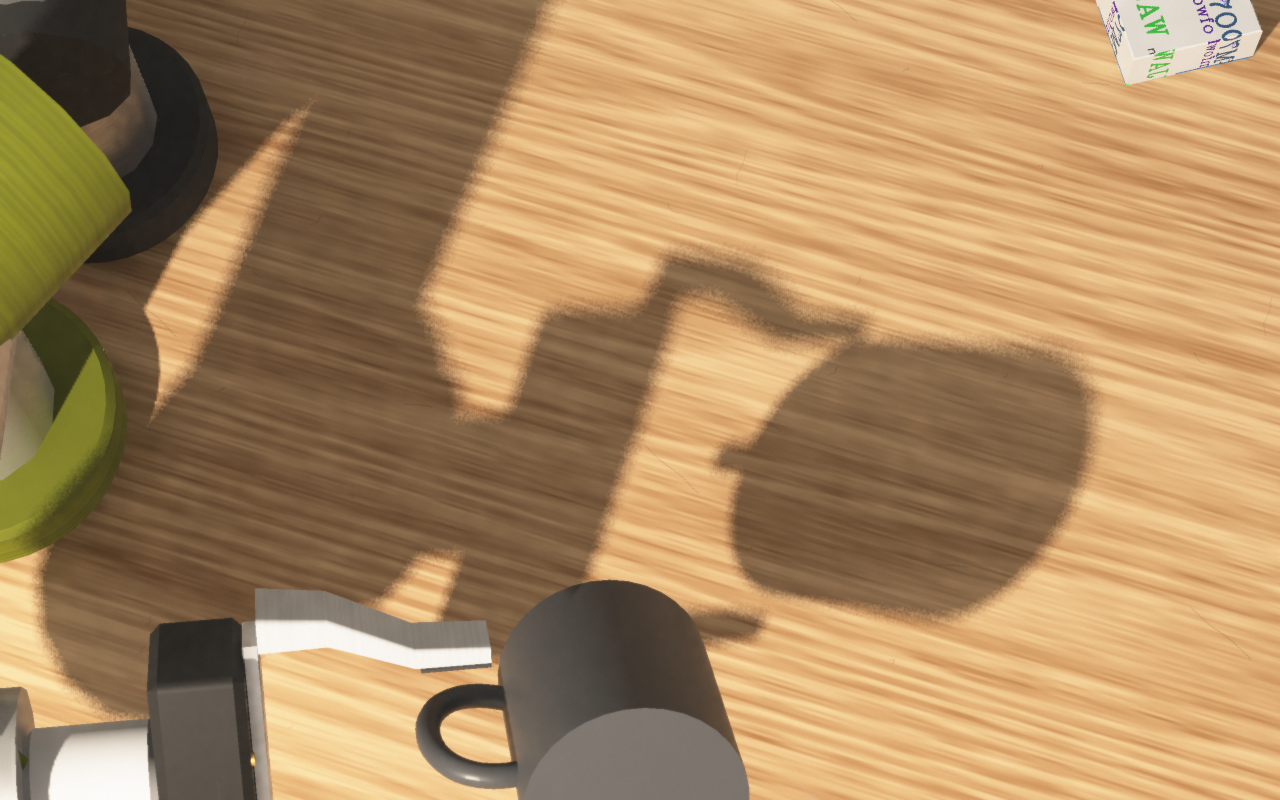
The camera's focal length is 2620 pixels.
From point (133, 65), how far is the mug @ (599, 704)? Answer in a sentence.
The distance is about 0.46 metres.
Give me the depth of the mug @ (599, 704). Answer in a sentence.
That's 0.98 metres.
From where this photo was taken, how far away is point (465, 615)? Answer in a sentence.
The camera is 1.26 metres from point (465, 615).
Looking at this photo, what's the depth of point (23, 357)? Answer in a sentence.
That's 1.21 metres.
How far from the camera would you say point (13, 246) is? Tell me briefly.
Maybe 0.92 metres.
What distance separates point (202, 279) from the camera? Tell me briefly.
Estimated at 1.32 metres.
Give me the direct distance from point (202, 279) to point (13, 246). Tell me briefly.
About 0.41 metres.
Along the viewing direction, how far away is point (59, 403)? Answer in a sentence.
Its depth is about 1.26 metres.
